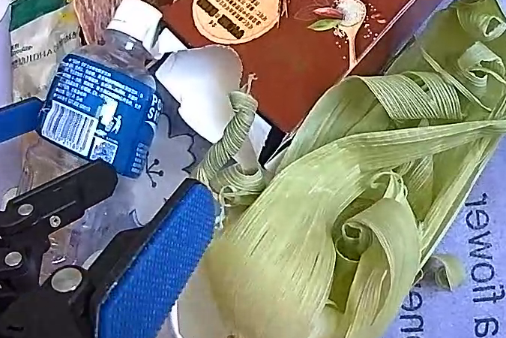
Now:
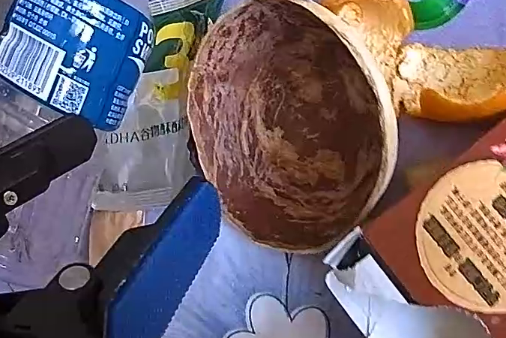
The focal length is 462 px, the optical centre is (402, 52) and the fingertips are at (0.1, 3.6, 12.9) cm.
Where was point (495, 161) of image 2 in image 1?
out of view
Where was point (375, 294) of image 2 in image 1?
[169, 50]
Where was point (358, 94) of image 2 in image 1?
out of view
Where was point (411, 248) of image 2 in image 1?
[189, 17]
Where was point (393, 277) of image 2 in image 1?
[179, 36]
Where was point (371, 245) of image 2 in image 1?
[167, 22]
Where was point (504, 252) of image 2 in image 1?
[246, 6]
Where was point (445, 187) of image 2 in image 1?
out of view
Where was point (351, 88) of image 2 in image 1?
out of view
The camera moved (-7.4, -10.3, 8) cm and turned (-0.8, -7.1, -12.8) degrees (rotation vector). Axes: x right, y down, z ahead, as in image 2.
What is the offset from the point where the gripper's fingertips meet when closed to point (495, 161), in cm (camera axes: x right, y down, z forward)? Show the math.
In image 1: out of view, so can't triangulate
Depth by eye ≈ 15.3 cm
Right of the camera ≈ 3.2 cm
Down from the camera ≈ 3.7 cm
From the fingertips = (right, down, depth) − fingertips = (3.2, 3.7, 15.3) − (0.1, 3.6, 12.9) = (3.1, 0.1, 2.4) cm
Would closing now pinch that exact spot? no
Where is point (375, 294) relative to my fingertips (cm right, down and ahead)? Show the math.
In image 1: (169, 50)
Lens distortion: too large to triangulate
Depth by eye ≈ 13.4 cm
Right of the camera ≈ -0.9 cm
Down from the camera ≈ 7.8 cm
From the fingertips = (right, down, depth) − fingertips = (-0.9, 7.8, 13.4) − (0.1, 3.6, 12.9) = (-1.0, 4.2, 0.5) cm
Would closing now pinch that exact spot? no
